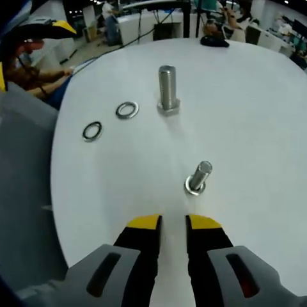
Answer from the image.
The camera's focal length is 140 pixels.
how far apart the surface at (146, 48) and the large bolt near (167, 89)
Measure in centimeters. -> 29.7 cm
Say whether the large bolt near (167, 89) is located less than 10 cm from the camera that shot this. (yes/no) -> no
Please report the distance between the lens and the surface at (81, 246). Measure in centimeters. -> 11.6 cm
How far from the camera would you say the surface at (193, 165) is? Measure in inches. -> 5.6 in
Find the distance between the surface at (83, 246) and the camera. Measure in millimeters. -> 116 mm
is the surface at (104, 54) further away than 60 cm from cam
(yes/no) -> no
